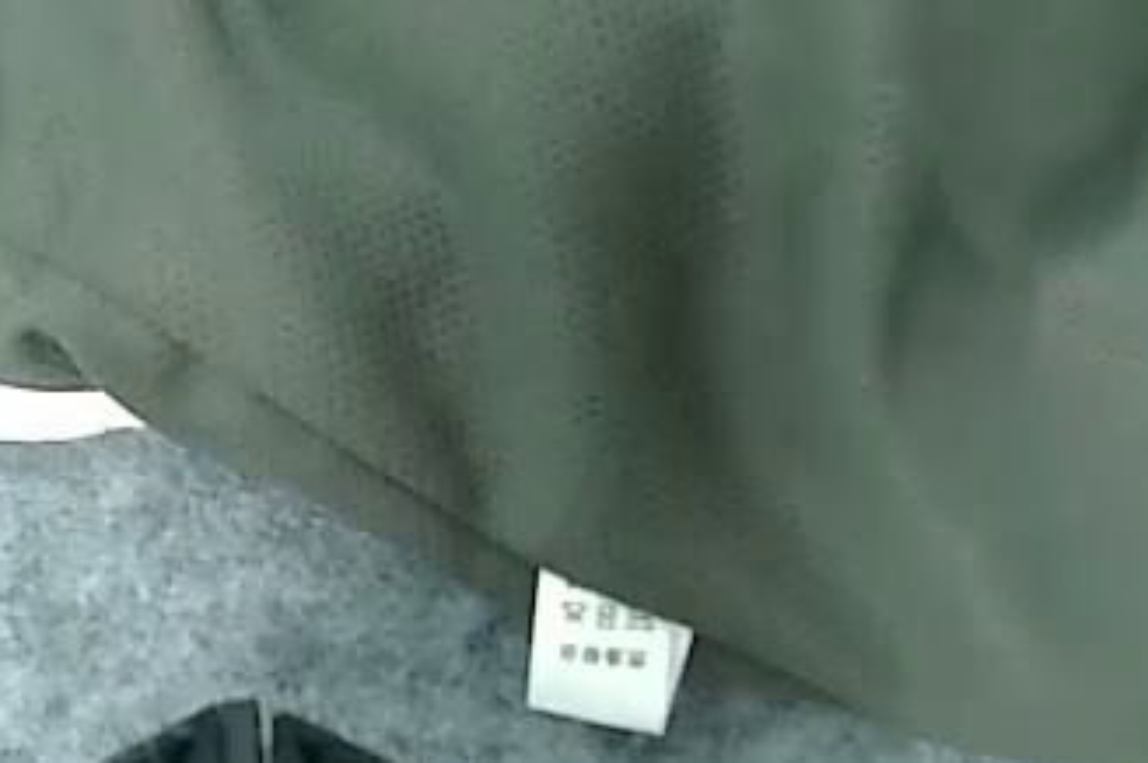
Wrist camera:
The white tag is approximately 1.6 centimeters in width.
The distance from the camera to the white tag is 15.6 centimeters.
